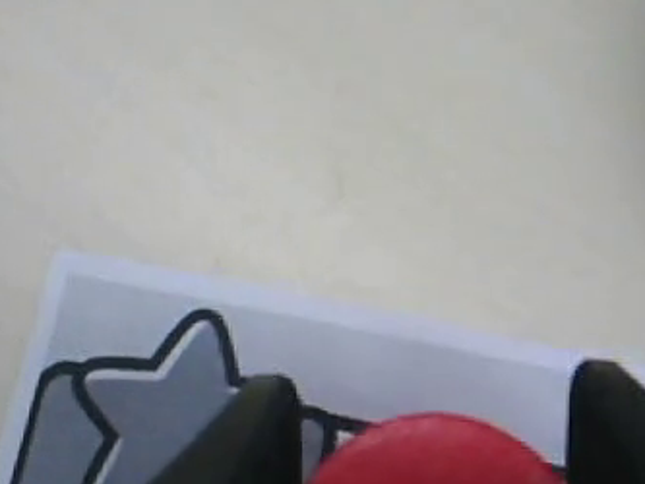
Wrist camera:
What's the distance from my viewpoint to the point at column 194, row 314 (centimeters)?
17.6 centimeters
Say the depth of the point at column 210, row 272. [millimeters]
178 millimeters
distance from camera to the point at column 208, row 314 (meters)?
0.176 meters
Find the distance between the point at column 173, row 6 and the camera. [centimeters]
19.0 centimeters
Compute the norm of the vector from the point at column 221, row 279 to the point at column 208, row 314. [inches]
0.3 inches
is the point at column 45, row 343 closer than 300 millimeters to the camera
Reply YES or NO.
YES
